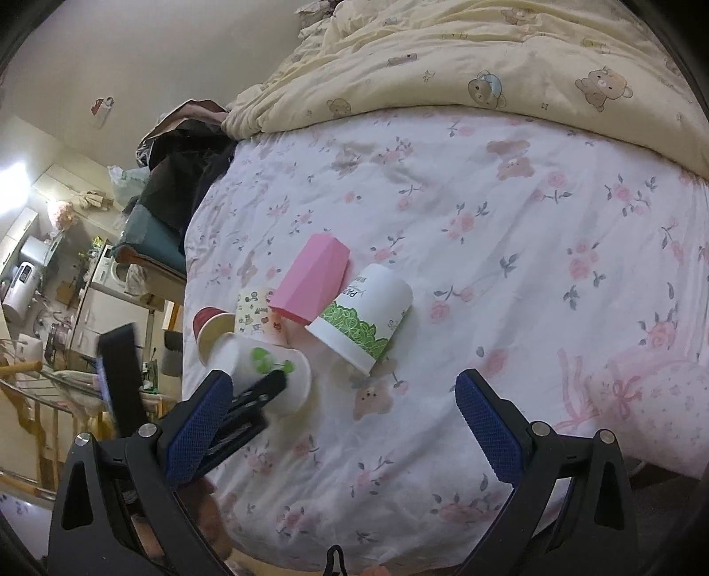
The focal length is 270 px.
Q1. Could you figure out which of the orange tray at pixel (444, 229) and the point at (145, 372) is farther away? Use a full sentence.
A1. No orange tray in view, so I can't say.

